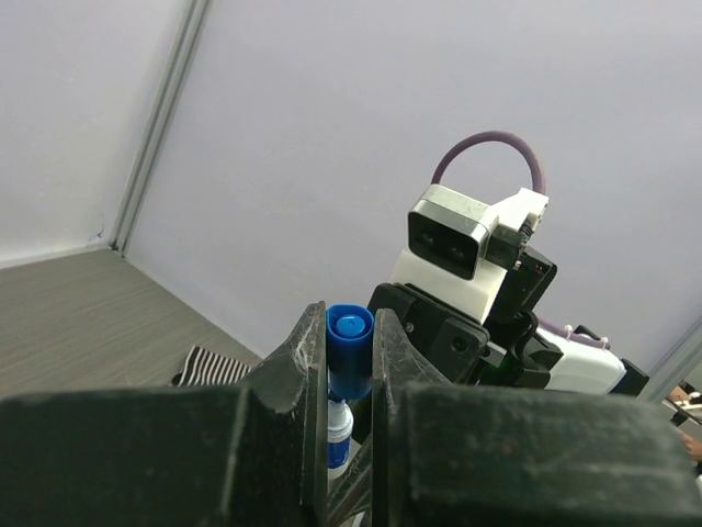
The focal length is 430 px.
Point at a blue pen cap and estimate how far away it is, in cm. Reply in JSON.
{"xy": [349, 321], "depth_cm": 12.7}
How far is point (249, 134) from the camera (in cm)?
82.3
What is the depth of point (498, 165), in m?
0.697
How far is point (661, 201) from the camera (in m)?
0.634
